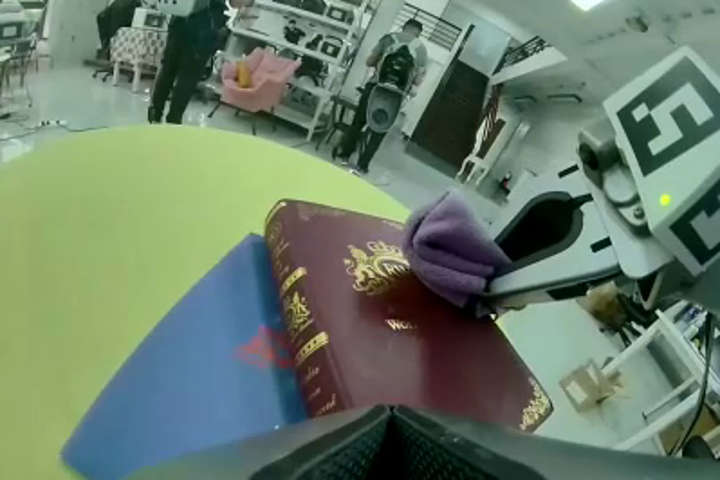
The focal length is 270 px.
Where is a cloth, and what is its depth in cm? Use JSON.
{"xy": [452, 248], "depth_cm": 18.8}
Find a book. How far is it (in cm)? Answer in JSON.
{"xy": [406, 360], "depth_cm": 15.3}
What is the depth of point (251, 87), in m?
2.579
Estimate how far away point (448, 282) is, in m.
0.192
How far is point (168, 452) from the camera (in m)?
0.092
